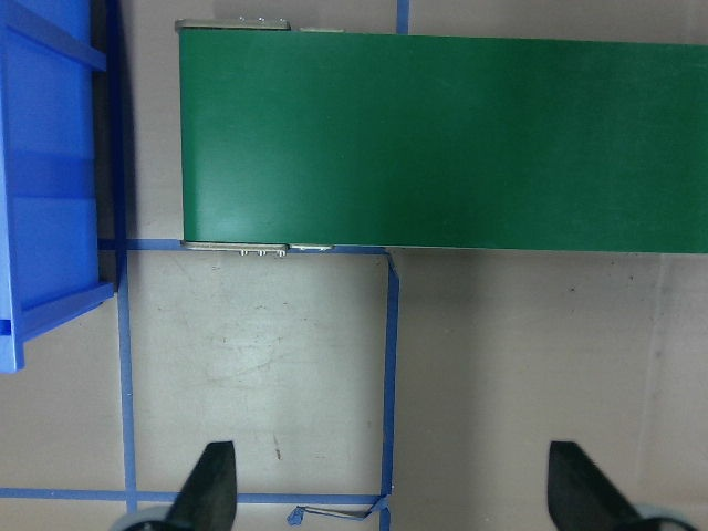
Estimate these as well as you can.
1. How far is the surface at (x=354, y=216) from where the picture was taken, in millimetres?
379 millimetres.
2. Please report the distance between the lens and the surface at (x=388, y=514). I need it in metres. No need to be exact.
0.49 metres.
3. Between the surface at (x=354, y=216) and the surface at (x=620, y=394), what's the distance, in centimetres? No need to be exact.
31 centimetres.
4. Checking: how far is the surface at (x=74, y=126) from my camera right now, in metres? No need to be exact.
0.40 metres.
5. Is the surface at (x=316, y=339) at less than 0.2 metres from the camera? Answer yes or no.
No.
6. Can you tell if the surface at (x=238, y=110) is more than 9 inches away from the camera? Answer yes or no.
Yes.
